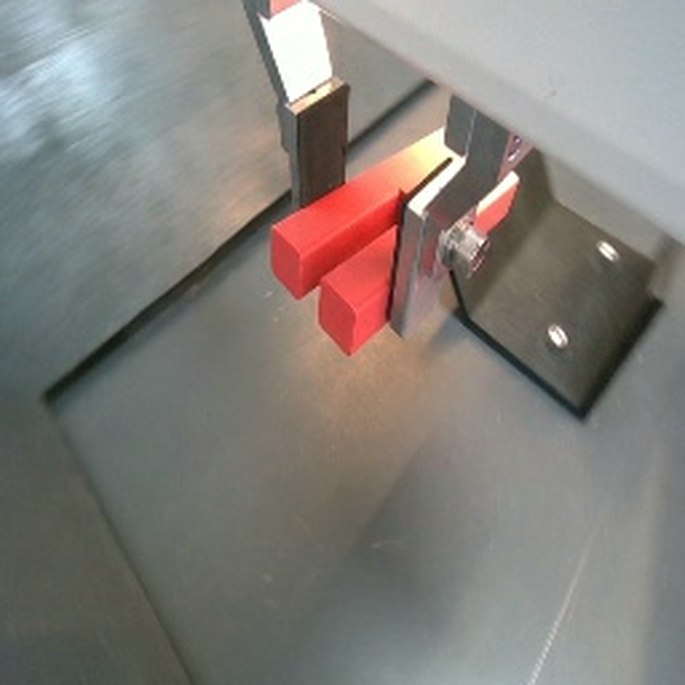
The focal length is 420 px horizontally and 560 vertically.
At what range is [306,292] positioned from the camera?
0.14m

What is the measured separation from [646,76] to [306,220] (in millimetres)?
106

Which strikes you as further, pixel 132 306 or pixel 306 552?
pixel 132 306

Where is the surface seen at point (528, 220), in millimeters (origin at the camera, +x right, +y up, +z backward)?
(135, 65, -291)

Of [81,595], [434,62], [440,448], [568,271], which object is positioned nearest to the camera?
[434,62]

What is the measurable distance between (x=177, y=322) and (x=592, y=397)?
0.24 meters

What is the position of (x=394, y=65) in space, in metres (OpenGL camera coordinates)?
(0.053, 0.187, -0.370)

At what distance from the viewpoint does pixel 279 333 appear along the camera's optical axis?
26.2cm

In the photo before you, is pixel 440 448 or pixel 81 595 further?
pixel 440 448

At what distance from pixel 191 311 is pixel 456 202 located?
0.20 m

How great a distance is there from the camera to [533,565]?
0.20 meters

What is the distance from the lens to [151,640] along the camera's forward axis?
6.72 inches

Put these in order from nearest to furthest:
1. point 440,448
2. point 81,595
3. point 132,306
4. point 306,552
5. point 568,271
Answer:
point 81,595, point 306,552, point 440,448, point 132,306, point 568,271

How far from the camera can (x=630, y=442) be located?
226 millimetres

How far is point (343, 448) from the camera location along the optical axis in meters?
0.23

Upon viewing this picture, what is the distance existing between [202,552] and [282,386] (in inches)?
3.11

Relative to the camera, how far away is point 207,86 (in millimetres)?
282

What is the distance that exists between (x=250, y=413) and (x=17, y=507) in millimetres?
108

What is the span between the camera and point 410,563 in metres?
0.20

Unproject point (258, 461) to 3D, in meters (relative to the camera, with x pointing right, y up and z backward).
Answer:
(-0.040, -0.046, -0.222)

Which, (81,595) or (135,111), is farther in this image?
(135,111)

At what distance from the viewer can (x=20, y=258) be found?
0.23 metres

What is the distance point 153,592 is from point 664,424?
275mm
